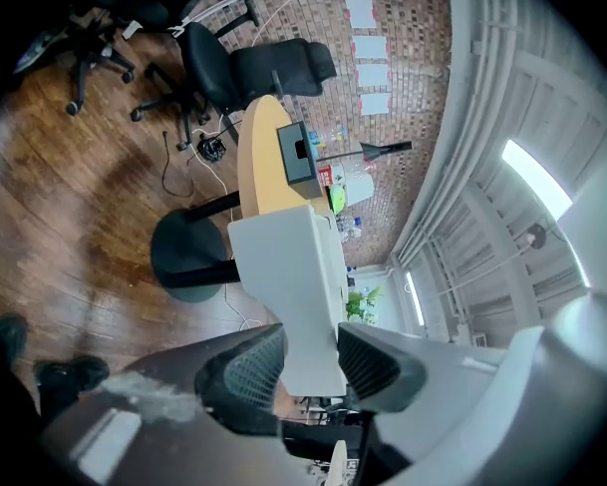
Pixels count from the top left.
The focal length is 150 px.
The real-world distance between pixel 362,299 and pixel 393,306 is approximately 3.79 m.
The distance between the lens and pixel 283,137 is 0.30 m.
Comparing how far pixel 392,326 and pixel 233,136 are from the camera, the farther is pixel 392,326.
